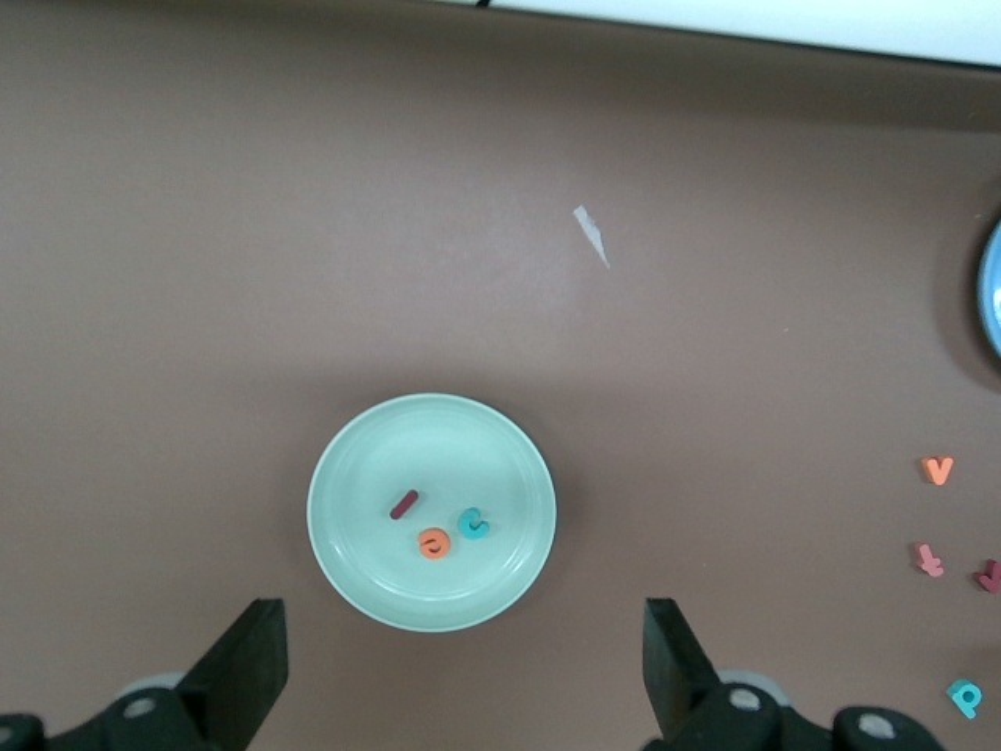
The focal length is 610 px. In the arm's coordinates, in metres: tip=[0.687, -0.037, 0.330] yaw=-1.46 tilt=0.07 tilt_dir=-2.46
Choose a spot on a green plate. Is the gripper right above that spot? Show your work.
Green plate: pixel (366, 579)
Spot straight below the gripper: (477, 403)
Offset right in the image ≈ -0.096 m
Offset up in the image ≈ -0.145 m
Image right, in the arm's axes = (cos(yaw), sin(yaw)) = (cos(-1.46), sin(-1.46)) = (0.111, -0.994)
Image up, in the arm's axes = (-sin(yaw), cos(yaw)) = (0.994, 0.111)
Move = offset right × image right + offset up × image up = -0.096 × (0.111, -0.994) + (-0.145) × (0.994, 0.111) = (-0.155, 0.079) m
Target = tip + move = (0.687, -0.037) + (-0.155, 0.079) = (0.532, 0.042) m
Distance to move = √((-0.155)² + 0.079²) = 0.174 m
Lined up (within 0.02 m)? 0.174 ≥ 0.02, so no
